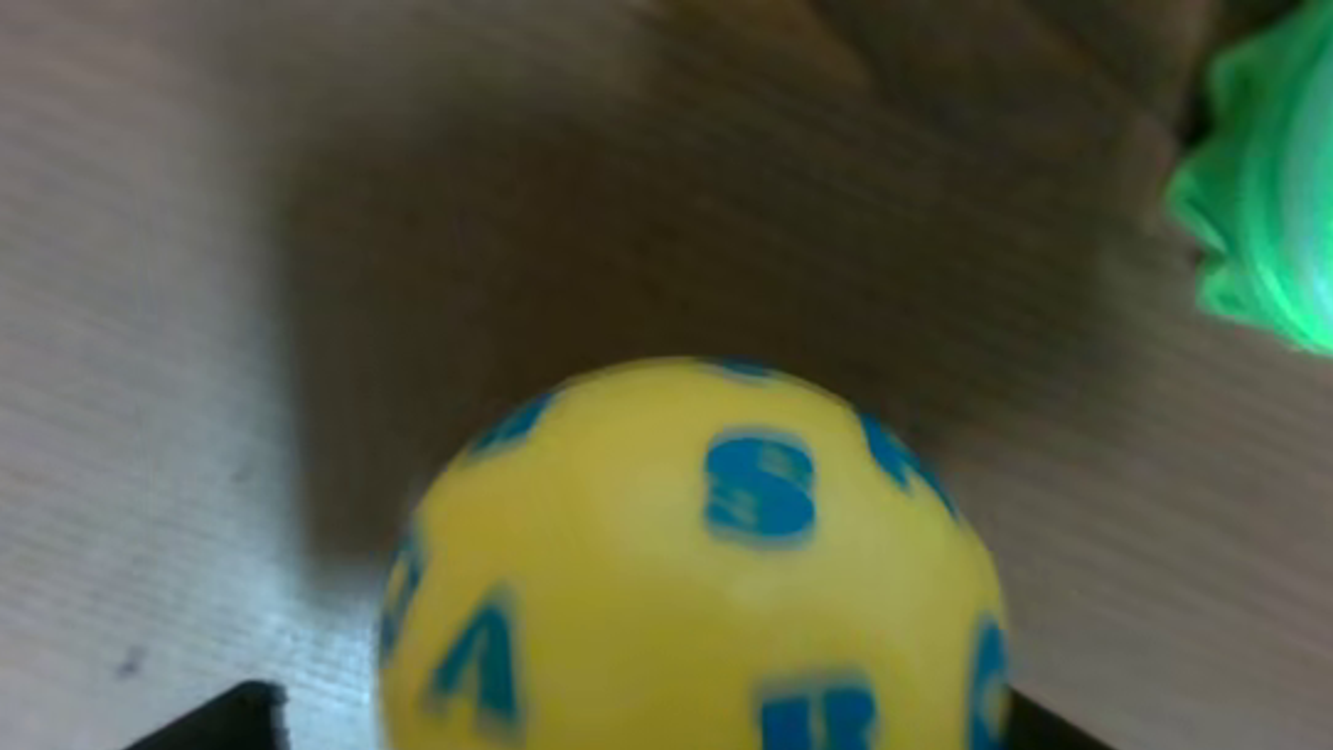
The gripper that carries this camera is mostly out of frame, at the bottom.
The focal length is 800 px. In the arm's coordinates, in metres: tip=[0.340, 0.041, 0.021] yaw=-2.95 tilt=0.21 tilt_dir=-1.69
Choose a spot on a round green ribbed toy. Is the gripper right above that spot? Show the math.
Round green ribbed toy: pixel (1280, 195)
Spot straight below the gripper: (592, 608)
Offset right in the picture ~ 0.081 m
Offset up in the picture ~ 0.062 m
Picture right, in the arm's axes = (cos(yaw), sin(yaw)) = (cos(-2.95), sin(-2.95)) = (-0.982, -0.190)
Picture up, in the arm's axes = (-sin(yaw), cos(yaw)) = (0.190, -0.982)
Move = offset right * picture right + offset up * picture up = 0.081 * (-0.982, -0.190) + 0.062 * (0.190, -0.982) = (-0.068, -0.076) m
New position = tip + move = (0.340, 0.041) + (-0.068, -0.076) = (0.272, -0.035) m
Length of the move = sqrt((-0.068)**2 + (-0.076)**2) = 0.102 m
Lined up (within 0.02 m)? 0.102 >= 0.02, so no
